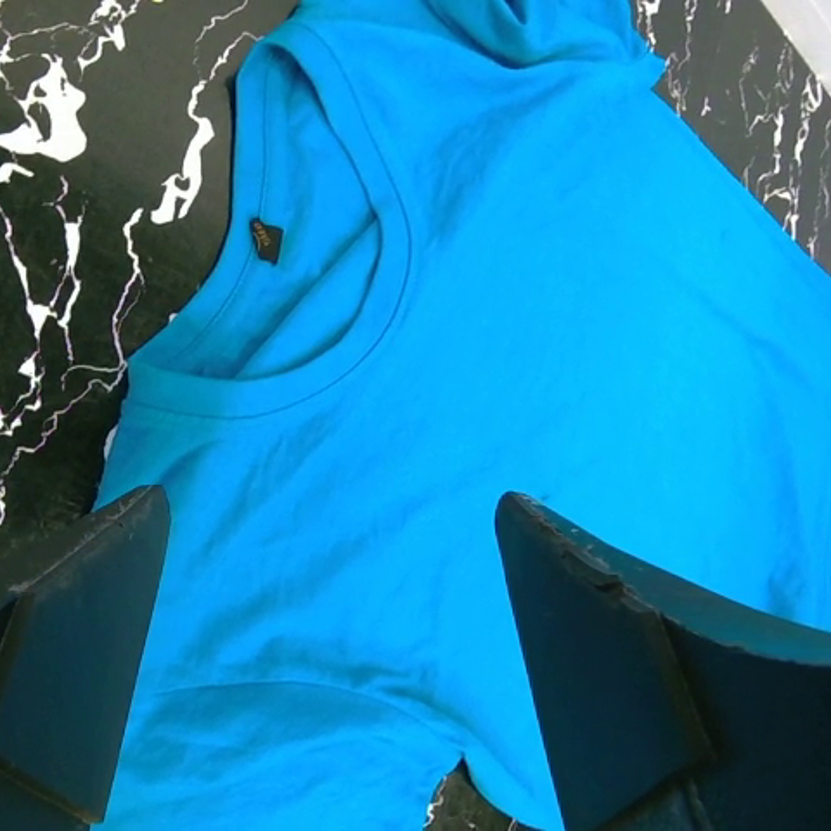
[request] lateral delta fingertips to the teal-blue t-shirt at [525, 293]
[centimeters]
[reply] Right: 10.3 centimeters
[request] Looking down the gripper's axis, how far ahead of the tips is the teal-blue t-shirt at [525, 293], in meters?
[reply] 0.219 meters
